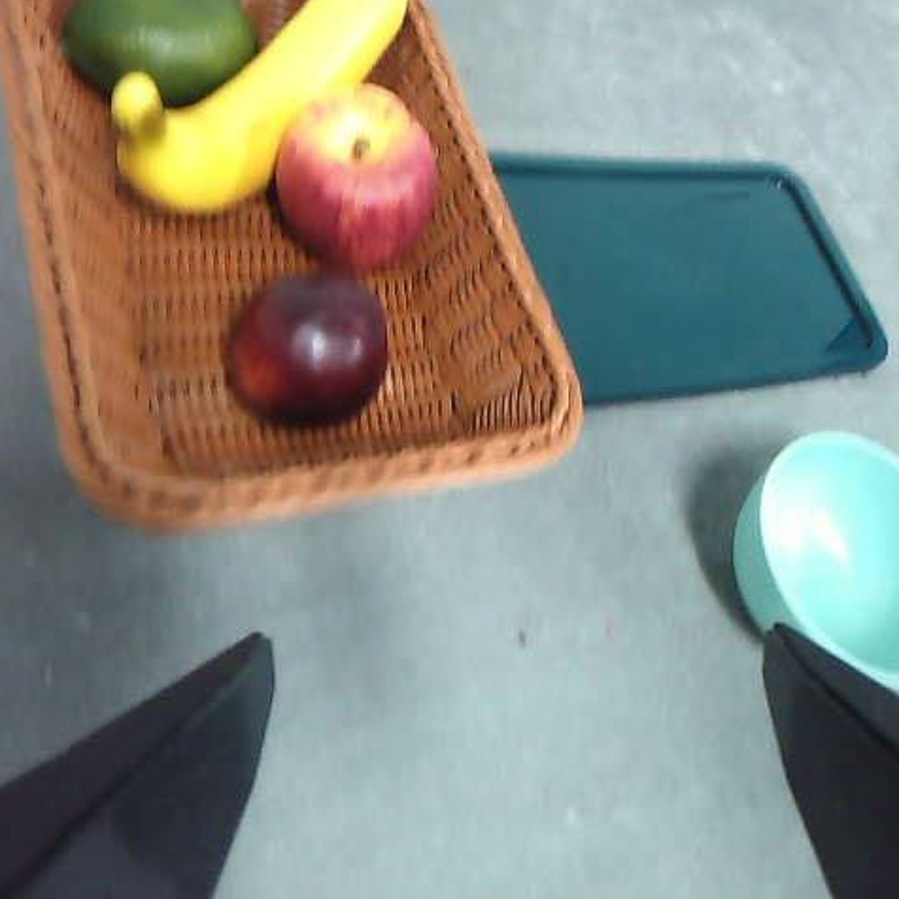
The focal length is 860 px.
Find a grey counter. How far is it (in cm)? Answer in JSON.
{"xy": [473, 711], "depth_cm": 35.1}
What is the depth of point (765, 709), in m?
0.405
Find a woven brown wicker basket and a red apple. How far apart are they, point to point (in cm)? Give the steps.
Woven brown wicker basket: at (527, 420), depth ≈ 36.4 cm
Red apple: at (357, 176), depth ≈ 35.6 cm
Difference in the image plane ≈ 12.3 cm
Depth difference = 36.4 − 35.6 = 0.8 cm
Total distance = √(difference in the image plane² + depth difference²) = √(12.3² + 0.8²) = 12.3 cm
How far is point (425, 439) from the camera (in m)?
0.390
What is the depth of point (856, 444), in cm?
43.3
